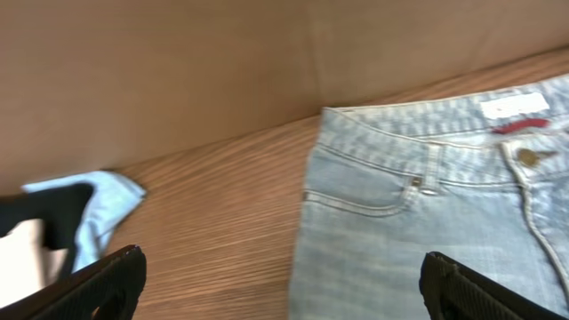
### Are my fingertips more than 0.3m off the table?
no

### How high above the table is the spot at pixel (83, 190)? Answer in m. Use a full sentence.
Relative to the table, the height of the spot at pixel (83, 190) is 0.025m.

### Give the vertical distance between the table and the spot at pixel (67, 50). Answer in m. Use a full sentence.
The spot at pixel (67, 50) is 0.189m above the table.

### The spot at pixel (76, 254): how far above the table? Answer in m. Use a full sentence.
The spot at pixel (76, 254) is 0.025m above the table.

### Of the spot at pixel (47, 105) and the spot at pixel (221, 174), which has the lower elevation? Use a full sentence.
Of the spot at pixel (47, 105) and the spot at pixel (221, 174), the spot at pixel (221, 174) is lower.

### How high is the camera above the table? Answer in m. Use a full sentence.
The lens's height over the table is 0.296m.

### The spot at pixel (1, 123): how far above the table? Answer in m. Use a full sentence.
The spot at pixel (1, 123) is 0.150m above the table.

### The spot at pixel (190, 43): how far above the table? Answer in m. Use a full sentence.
Measured up from the table, the spot at pixel (190, 43) is at 0.162m.

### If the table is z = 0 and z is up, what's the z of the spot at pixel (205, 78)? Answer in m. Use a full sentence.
The spot at pixel (205, 78) is 0.123m above the table.

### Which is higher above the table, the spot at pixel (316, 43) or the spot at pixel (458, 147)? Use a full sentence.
Of the spot at pixel (316, 43) and the spot at pixel (458, 147), the spot at pixel (316, 43) is higher.

